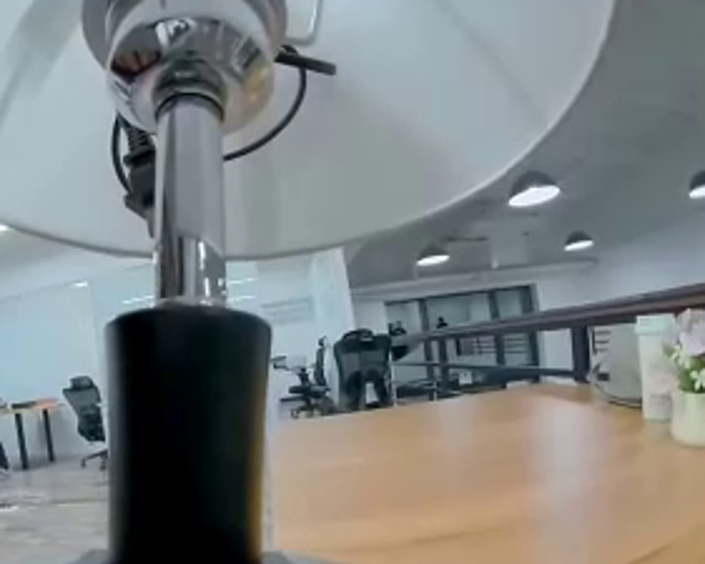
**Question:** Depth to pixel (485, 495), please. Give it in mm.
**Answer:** Roughly 461 mm.

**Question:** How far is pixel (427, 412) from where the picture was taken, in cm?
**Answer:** Roughly 104.5 cm.

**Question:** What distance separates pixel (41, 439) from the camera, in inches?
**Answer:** Roughly 121.2 in.

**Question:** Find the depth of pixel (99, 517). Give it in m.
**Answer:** Roughly 1.723 m.

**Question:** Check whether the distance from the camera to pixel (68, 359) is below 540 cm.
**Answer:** Yes.

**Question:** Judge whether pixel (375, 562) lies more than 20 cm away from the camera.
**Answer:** Yes.

